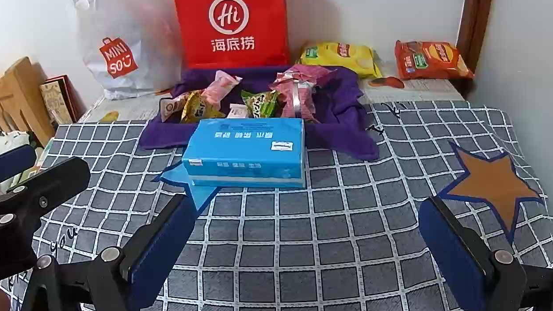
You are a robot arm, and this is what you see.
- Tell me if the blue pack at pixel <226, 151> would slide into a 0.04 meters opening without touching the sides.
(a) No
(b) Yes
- a
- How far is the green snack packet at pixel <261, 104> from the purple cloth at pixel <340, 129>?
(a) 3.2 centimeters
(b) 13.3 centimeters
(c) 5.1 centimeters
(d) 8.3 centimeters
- b
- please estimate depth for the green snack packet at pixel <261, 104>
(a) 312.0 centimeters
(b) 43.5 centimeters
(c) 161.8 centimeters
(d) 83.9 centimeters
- b
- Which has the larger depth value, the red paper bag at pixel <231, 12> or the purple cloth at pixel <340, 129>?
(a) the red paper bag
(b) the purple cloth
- a
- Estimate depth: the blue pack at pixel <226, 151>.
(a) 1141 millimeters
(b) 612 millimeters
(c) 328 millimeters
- c
